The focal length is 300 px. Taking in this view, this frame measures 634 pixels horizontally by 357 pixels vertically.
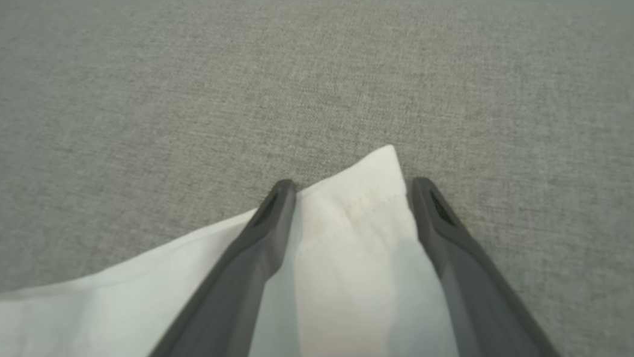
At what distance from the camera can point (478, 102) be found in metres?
0.122

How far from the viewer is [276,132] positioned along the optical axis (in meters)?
0.130

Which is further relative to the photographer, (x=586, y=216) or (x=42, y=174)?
(x=42, y=174)

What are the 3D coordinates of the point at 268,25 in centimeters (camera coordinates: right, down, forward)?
(-2.6, -8.2, 15.7)

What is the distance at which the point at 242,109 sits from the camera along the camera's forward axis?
5.40 inches

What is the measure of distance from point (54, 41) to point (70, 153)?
90 millimetres

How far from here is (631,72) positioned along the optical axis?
118 mm

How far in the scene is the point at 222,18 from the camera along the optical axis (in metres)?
0.164

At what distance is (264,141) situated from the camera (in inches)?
5.09

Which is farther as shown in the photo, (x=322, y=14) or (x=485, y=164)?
(x=322, y=14)

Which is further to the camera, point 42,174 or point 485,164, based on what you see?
point 42,174

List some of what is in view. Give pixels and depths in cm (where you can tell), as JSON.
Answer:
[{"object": "white sleeve", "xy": [347, 231]}, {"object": "cushion", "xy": [137, 99], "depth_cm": 15.0}]

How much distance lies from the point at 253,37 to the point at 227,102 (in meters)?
0.042

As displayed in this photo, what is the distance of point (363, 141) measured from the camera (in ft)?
0.403

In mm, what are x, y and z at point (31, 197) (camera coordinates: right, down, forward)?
(-127, 8, 138)

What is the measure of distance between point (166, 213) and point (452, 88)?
0.434 feet

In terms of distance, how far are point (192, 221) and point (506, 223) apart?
11.9cm

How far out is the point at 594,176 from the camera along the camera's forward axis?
104 millimetres
